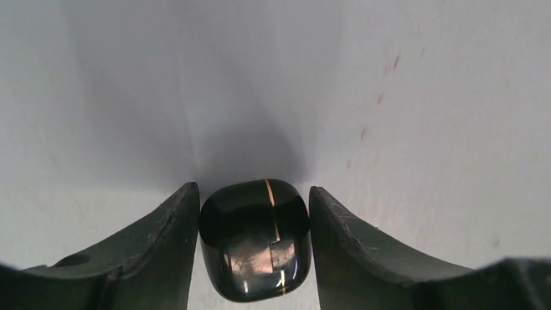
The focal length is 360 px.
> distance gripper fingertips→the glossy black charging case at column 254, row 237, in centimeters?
That's about 2.1 cm.
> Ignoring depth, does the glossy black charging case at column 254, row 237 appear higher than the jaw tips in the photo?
No.
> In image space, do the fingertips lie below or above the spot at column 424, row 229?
The fingertips appear above the spot at column 424, row 229 in the image.
